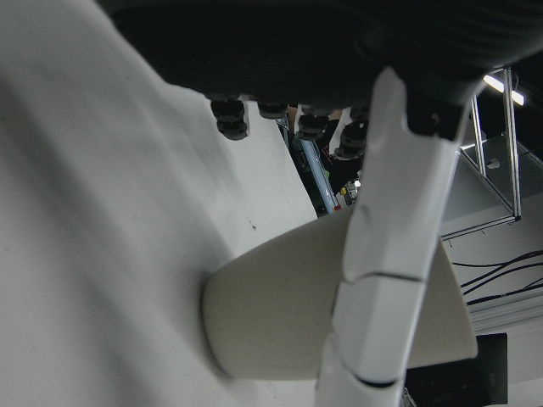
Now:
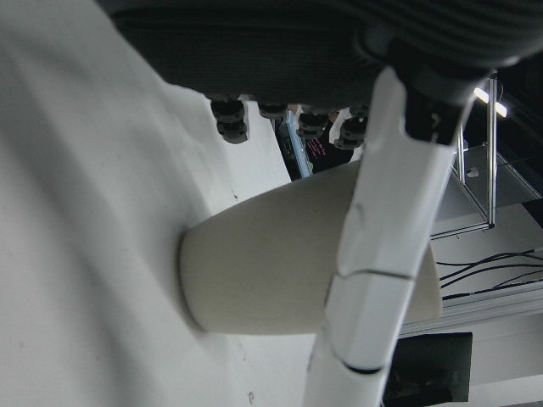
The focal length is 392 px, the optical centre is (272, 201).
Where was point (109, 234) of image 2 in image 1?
[131, 300]
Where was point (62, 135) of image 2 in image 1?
[78, 209]
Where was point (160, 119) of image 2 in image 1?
[174, 165]
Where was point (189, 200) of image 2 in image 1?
[208, 243]
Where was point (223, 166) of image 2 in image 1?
[239, 198]
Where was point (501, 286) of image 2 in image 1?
[533, 285]
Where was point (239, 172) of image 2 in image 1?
[256, 200]
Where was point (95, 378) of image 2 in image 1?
out of view
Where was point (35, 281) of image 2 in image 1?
[61, 369]
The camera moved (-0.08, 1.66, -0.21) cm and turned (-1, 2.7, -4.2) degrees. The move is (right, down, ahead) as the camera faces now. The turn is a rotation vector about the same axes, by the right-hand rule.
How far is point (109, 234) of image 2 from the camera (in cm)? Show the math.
In image 1: (131, 300)
Lens distortion: small
Without the rotation = (131, 300) rotated by (1, -2.7, 4.2) degrees = (104, 283)
Shift in y = 283 - 234 = 49 px
Pixels from centre = 283 - 201 = 82 px
Depth = (focal length * move down - pixels from centre * move ahead) / shift = (392 * 1.66 - 82 * (-0.21)) / 49 = (650.72 - (-17.22)) / 49 = 667.94 / 49 = 13.6 cm
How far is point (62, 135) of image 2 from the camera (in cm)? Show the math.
In image 1: (78, 209)
Lens distortion: small
Without the rotation = (78, 209) rotated by (1, -2.7, 4.2) degrees = (55, 187)
Shift in y = 187 - 135 = 52 px
Pixels from centre = 187 - 201 = -14 px
Depth = (focal length * move down - pixels from centre * move ahead) / shift = (392 * 1.66 - (-14) * (-0.21)) / 52 = (650.72 - 2.94) / 52 = 647.78 / 52 = 12.5 cm
